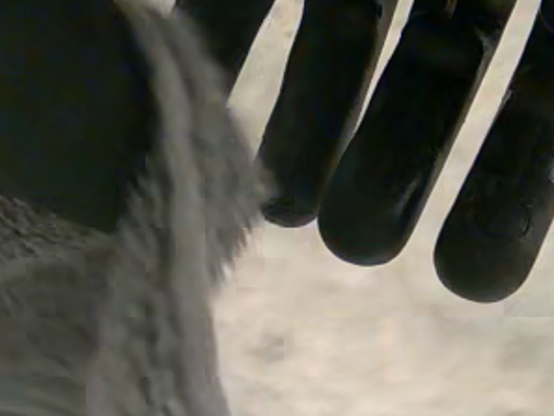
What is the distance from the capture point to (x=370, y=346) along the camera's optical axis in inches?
24.20

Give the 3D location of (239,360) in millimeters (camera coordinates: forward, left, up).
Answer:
(634, 33, -134)

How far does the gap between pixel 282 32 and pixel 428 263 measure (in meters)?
0.229

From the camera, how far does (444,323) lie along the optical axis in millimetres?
605

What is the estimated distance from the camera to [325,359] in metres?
0.621

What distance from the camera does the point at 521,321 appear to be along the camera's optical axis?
1.951ft

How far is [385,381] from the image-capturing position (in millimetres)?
611

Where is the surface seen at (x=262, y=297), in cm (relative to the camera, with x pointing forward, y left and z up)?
(63.2, 1.3, -7.8)

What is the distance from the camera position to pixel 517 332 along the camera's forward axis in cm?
59.5

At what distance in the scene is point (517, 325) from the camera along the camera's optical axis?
595 mm

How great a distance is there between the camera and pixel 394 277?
0.614 meters

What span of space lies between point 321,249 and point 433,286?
9.8cm

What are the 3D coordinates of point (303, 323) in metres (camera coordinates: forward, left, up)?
(0.625, -0.022, -0.100)

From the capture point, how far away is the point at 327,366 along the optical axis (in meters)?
0.620
